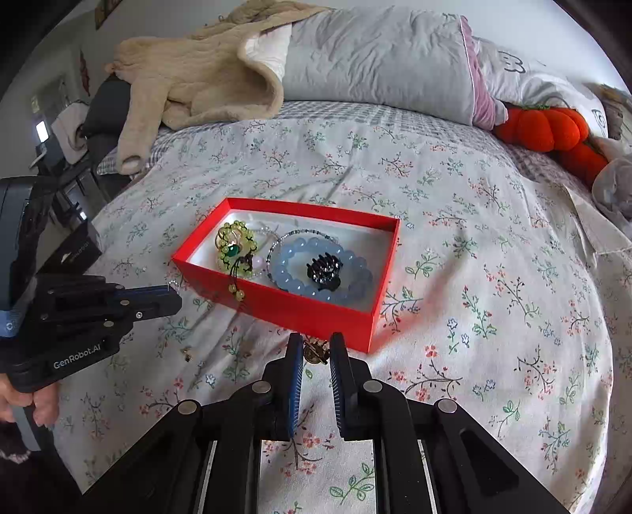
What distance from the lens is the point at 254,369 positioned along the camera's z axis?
17.2cm

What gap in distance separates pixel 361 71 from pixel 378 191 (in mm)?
472

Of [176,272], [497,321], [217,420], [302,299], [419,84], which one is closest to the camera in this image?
[217,420]

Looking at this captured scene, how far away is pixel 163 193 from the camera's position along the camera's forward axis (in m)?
0.358

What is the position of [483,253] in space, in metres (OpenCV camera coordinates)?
(0.181, -0.027, 0.219)

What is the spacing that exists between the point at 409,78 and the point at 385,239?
1.881 ft

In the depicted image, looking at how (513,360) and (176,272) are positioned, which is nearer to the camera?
(513,360)

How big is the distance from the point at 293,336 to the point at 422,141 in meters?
0.405

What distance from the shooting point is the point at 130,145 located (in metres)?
0.549

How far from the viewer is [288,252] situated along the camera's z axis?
0.194 metres

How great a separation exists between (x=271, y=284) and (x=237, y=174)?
0.988 feet

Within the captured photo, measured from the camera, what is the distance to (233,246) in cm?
19.9

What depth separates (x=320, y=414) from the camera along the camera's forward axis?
0.151m

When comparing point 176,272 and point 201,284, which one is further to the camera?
point 176,272

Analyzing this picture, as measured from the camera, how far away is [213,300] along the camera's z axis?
220 millimetres

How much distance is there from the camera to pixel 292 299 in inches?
5.89

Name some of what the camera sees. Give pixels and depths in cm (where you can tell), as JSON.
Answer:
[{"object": "orange plush pumpkin", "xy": [549, 125]}, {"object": "pale blue bead bracelet", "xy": [316, 257]}, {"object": "beige blanket", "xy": [198, 79]}, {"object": "green bead bracelet", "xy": [237, 245]}, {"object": "red box", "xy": [316, 312], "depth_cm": 15.2}]

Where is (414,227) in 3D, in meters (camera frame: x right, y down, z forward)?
(0.108, -0.056, 0.251)
